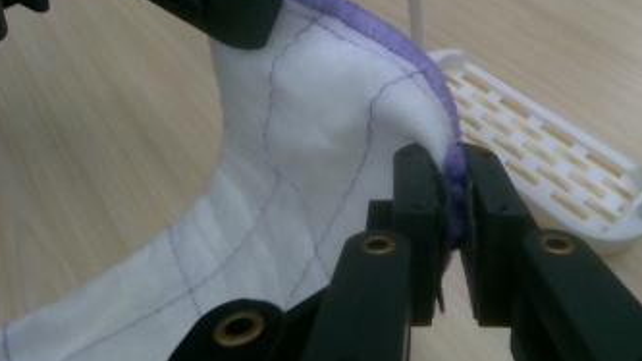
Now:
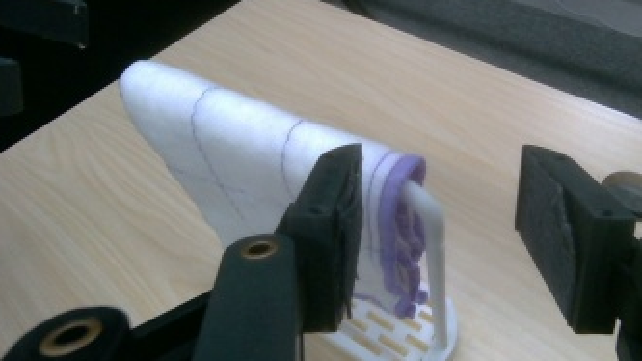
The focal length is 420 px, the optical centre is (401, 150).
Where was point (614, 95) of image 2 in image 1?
out of view
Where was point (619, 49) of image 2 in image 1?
out of view
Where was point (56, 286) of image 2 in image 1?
[170, 90]
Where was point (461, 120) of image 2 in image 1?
out of view
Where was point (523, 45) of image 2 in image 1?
hidden
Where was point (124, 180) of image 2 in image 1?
hidden
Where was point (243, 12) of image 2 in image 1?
out of view
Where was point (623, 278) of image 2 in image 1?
on the gripper
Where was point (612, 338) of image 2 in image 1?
out of view
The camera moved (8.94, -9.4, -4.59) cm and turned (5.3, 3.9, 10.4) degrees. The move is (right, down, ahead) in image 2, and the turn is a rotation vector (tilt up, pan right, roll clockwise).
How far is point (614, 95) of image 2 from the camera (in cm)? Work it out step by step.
Same point in image 1: out of view, so can't triangulate
Depth by eye ≈ 125.9 cm
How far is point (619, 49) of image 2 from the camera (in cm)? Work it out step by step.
Same point in image 1: out of view, so can't triangulate
Depth by eye ≈ 137.5 cm
